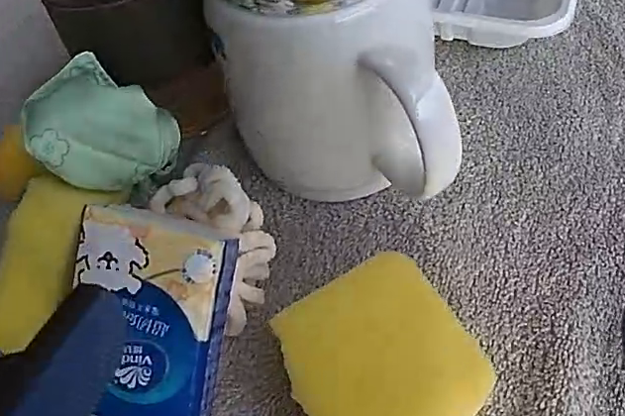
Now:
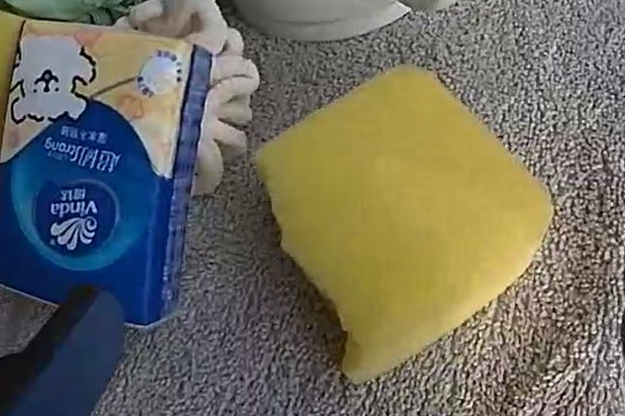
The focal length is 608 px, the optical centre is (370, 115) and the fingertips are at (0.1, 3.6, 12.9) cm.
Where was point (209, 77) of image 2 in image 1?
[236, 256]
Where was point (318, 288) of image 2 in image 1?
out of view
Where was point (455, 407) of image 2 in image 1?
out of view
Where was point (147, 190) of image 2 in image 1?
[190, 350]
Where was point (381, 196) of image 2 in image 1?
[364, 358]
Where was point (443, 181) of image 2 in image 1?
[412, 349]
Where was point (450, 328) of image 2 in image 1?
out of view
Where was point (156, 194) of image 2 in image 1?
[197, 353]
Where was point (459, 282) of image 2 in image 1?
out of view
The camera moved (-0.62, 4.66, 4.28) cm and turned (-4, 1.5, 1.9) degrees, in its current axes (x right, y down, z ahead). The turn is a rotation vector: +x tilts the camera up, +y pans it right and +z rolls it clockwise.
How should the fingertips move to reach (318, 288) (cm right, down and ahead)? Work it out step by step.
Same point in image 1: out of view, so can't triangulate
Depth ≈ 13.6 cm
Right of the camera = (x - centre x) · depth / focal length = (318 - 370) · 13.6 / 608 = -1.2 cm
Down from the camera = (y - centre y) · depth / focal length = (288 - 115) · 13.6 / 608 = 3.9 cm
From the fingertips = (right, down, depth) - fingertips = (-1.2, 3.9, 13.6) - (0.1, 3.6, 12.9) = (-1.3, 0.3, 0.7) cm
If I closed now, would that point be between the fingertips? maybe
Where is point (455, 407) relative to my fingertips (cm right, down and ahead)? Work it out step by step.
Same point in image 1: out of view, so can't triangulate
Depth ≈ 13.5 cm
Right of the camera ≈ 2.1 cm
Down from the camera ≈ 7.1 cm
From the fingertips = (right, down, depth) - fingertips = (2.1, 7.1, 13.5) - (0.1, 3.6, 12.9) = (2.0, 3.5, 0.6) cm
If I closed now, would that point be between the fingertips? no
